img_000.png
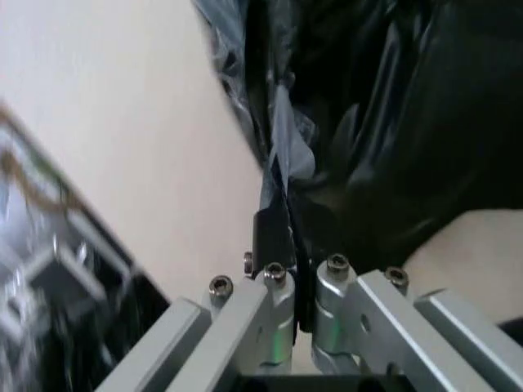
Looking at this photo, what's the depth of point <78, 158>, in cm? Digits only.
58.4
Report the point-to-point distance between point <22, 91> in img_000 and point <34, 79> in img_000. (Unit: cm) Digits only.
5.0
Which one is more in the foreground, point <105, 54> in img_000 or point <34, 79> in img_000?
point <105, 54> in img_000
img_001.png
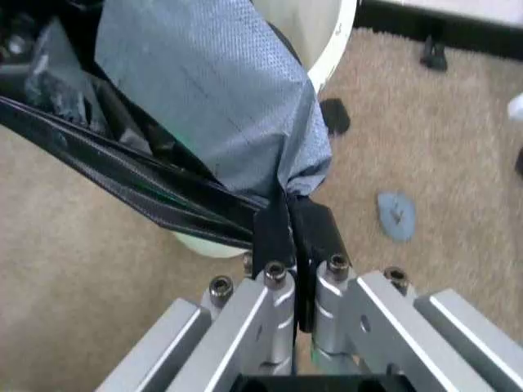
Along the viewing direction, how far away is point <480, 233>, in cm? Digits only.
41.1
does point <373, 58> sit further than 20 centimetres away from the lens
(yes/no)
Yes.
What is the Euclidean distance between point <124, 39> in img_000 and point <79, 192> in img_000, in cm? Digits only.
34.4
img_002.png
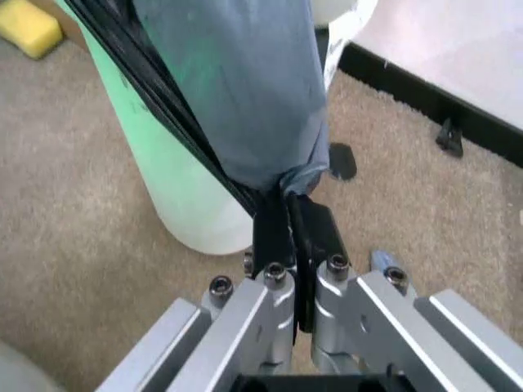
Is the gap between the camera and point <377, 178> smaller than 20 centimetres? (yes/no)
No.
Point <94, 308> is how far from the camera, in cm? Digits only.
33.0
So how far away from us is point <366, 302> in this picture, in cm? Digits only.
7.2
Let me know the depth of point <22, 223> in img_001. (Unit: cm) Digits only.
42.3
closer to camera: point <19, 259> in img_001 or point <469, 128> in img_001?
point <19, 259> in img_001
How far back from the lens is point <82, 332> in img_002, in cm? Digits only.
31.7
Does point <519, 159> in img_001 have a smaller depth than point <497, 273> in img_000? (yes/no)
No.
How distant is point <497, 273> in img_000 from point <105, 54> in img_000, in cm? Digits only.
66.5
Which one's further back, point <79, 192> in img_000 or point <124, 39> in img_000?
point <79, 192> in img_000
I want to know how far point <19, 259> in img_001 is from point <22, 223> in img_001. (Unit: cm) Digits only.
4.7
